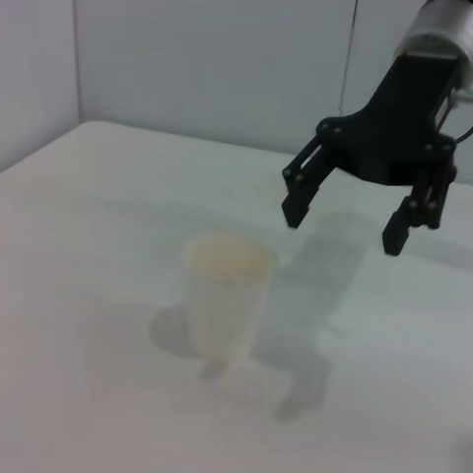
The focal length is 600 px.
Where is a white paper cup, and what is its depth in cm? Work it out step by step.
Location: (231, 270)
Opposite edges: (230, 235), (230, 361)
Apparent size = 361 - 235 = 126 px
Actual size ≈ 9.7 cm
Distance = focal length * actual size / apparent size = 600 * 9.7 / 126 = 46.2 cm
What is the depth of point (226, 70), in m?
0.838
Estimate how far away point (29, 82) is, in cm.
75.0
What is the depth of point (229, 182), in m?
0.766
